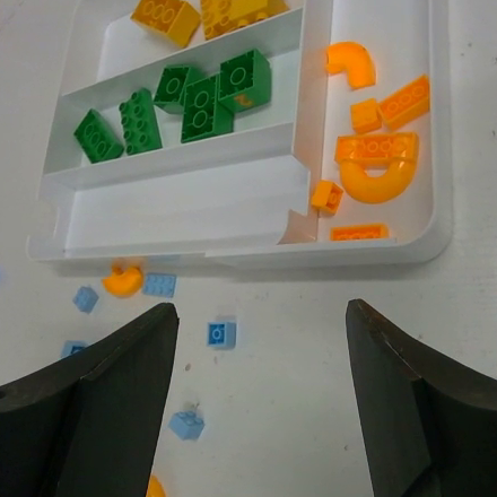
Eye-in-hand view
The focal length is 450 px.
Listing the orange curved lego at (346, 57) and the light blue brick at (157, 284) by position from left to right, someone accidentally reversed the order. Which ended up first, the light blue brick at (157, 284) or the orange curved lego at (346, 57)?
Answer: The orange curved lego
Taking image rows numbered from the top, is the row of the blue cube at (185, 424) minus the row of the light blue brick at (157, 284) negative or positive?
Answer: Positive
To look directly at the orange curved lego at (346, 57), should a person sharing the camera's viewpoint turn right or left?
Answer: Right
